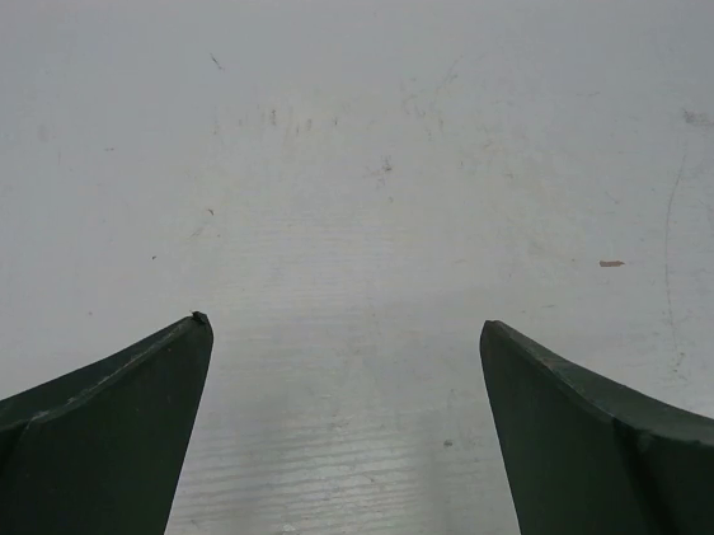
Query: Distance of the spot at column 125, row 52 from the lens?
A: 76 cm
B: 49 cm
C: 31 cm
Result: C: 31 cm
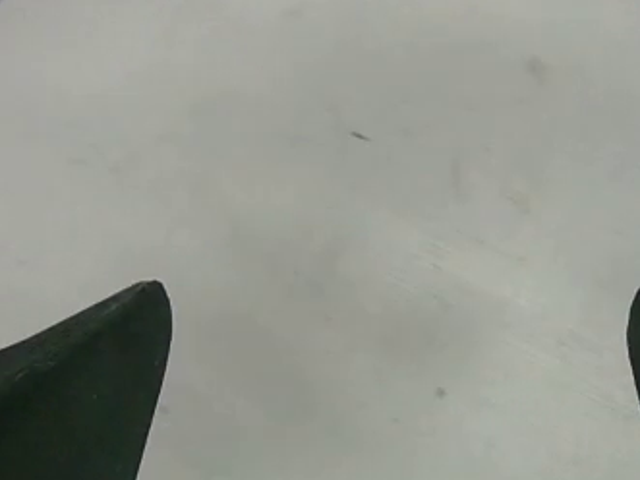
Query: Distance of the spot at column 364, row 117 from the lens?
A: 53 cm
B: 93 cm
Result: A: 53 cm
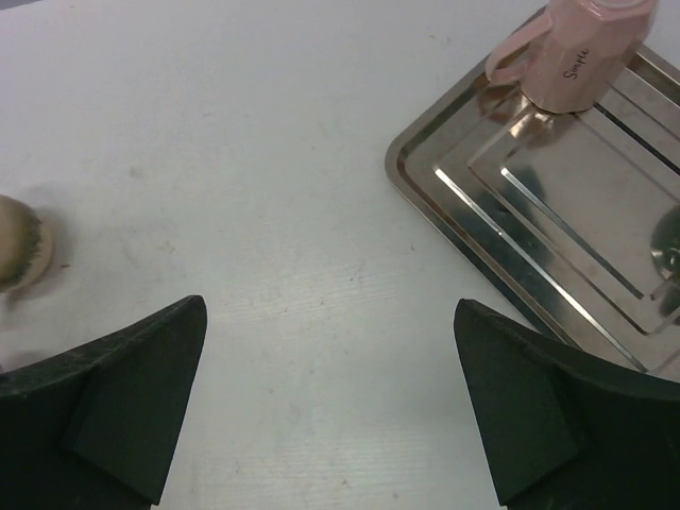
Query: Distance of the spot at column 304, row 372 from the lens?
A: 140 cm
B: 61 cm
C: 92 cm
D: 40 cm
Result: D: 40 cm
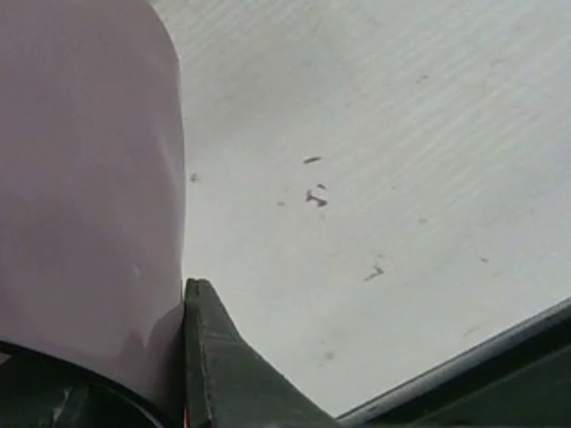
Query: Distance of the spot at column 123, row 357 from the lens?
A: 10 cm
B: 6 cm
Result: A: 10 cm
